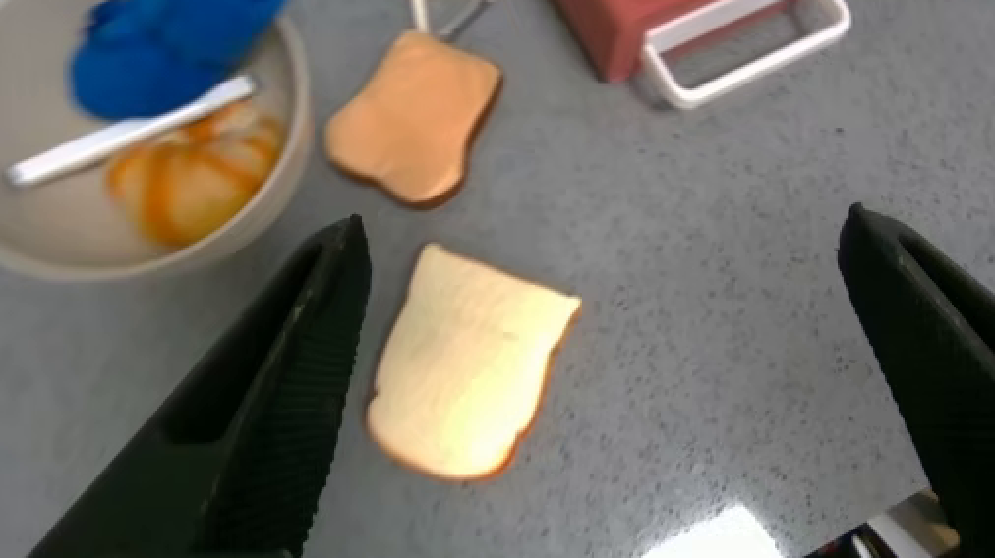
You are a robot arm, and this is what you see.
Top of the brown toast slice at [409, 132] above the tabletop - 2.7 cm
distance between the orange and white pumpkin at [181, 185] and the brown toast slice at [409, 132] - 14.1 cm
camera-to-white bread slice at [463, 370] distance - 39.2 cm
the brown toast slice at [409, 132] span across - 8.2 cm
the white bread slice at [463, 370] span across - 10.0 cm
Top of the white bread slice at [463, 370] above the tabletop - 2.0 cm
